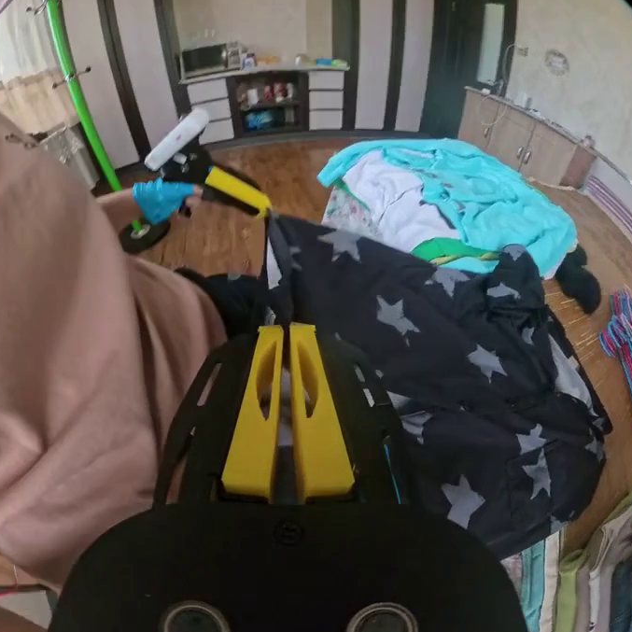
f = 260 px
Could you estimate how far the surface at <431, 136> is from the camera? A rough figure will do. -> 2.95 m.
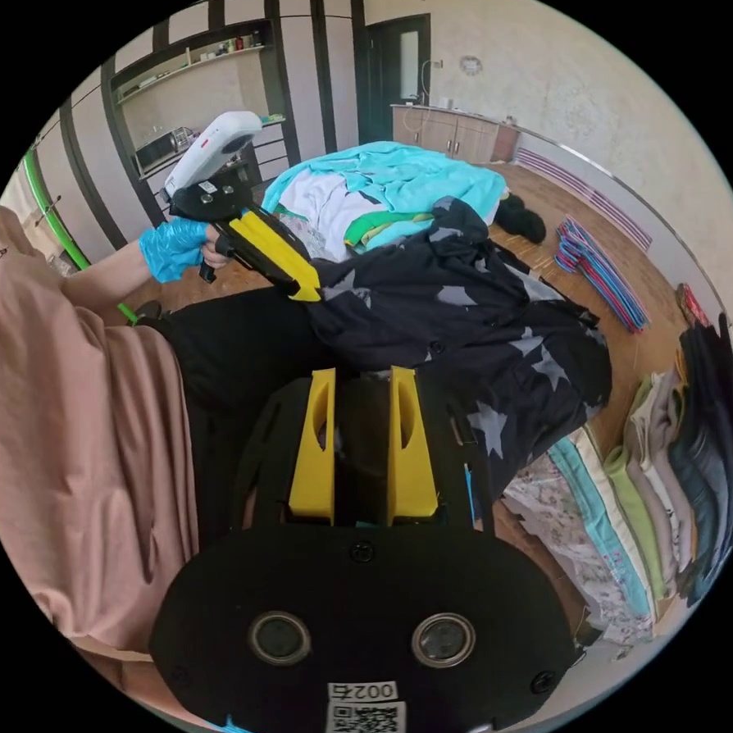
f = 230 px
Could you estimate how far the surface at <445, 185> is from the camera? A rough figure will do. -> 0.56 m.
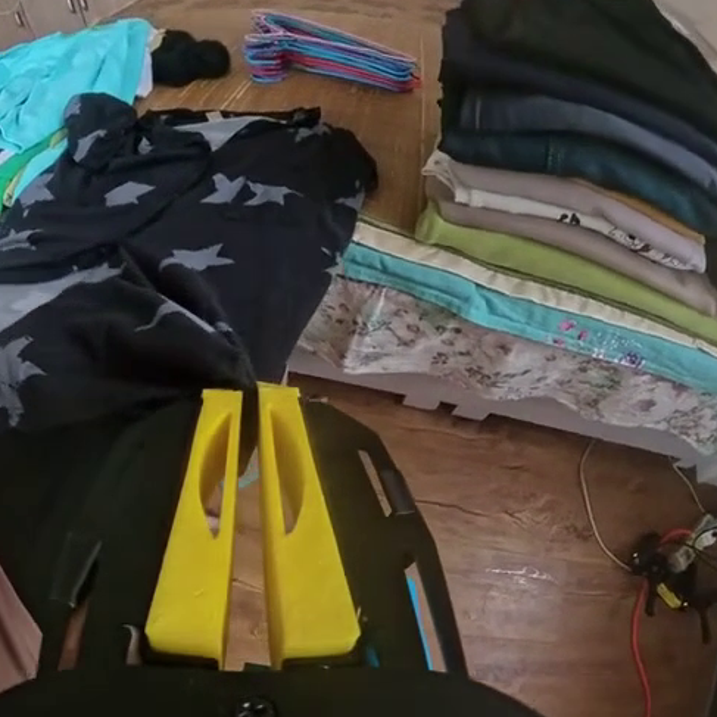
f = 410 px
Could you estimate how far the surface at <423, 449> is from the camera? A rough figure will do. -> 1.11 m.
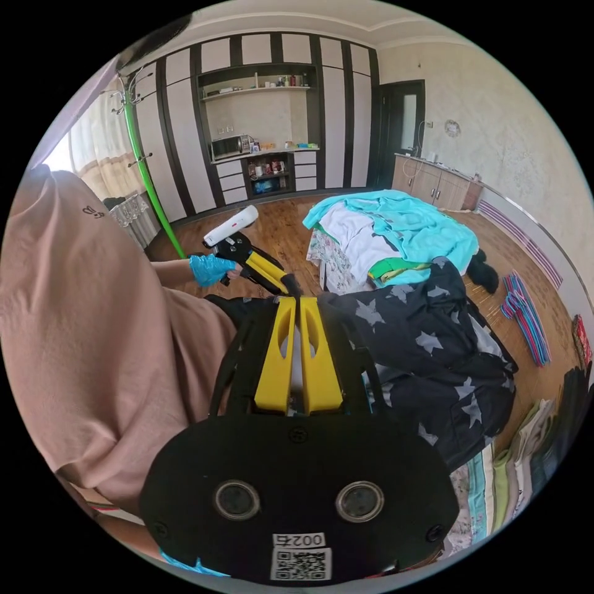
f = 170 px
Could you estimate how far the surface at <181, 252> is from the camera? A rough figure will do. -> 1.65 m.
